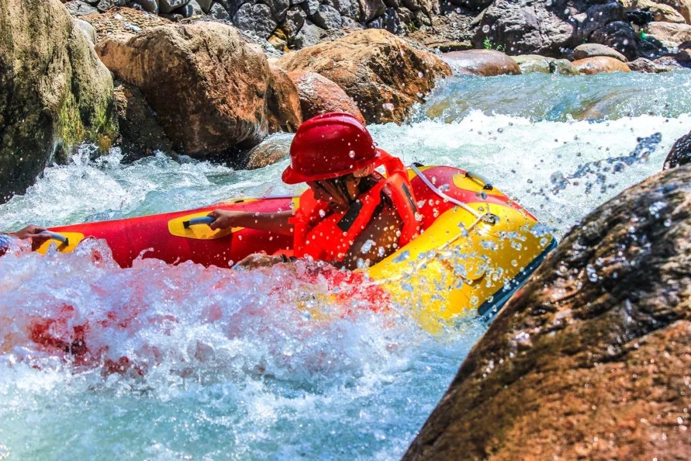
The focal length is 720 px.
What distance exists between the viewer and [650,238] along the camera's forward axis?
1395 mm

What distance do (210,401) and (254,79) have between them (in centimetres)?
471

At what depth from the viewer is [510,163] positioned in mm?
6098

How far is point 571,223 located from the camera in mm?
4480

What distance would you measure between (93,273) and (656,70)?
487 inches

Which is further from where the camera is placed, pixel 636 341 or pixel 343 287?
pixel 343 287

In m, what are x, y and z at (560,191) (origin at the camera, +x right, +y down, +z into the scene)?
(1.52, -0.27, 5.11)

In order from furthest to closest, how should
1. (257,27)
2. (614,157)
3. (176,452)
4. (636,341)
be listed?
(257,27) → (614,157) → (176,452) → (636,341)

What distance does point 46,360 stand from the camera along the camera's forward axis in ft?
8.59

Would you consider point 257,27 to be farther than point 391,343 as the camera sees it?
Yes

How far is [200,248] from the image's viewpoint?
11.6 feet

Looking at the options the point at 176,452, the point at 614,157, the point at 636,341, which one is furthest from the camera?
the point at 614,157

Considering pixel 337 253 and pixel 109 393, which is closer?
pixel 109 393

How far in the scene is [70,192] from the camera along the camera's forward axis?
17.5 ft

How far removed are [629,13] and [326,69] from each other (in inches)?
407

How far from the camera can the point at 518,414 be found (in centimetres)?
130

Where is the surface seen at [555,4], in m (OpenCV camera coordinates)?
(4.60, -4.95, 15.83)

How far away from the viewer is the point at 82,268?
2996 millimetres

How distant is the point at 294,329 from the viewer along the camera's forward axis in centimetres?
276

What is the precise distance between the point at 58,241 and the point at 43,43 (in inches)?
91.0

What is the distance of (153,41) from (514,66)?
705cm

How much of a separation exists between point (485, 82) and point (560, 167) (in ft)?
14.3

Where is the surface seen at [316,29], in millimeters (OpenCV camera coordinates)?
(-571, -3947, 14148)
